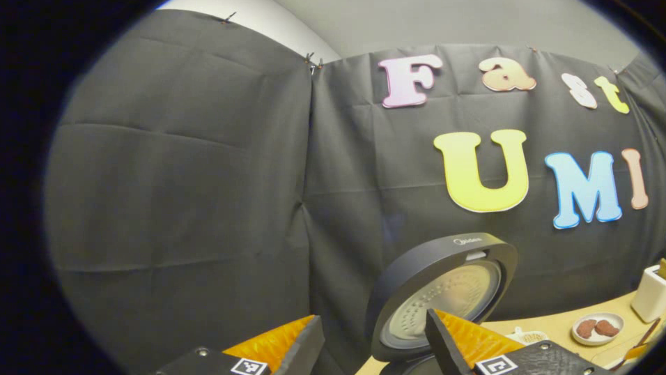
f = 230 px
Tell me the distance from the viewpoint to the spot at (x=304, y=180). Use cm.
96.7 centimeters
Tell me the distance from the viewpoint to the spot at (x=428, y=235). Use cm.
66.6 centimeters
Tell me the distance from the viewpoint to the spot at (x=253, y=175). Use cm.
77.5 centimeters
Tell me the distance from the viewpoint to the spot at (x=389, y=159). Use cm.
80.1 centimeters
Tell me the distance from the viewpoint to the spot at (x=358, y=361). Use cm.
75.1 centimeters
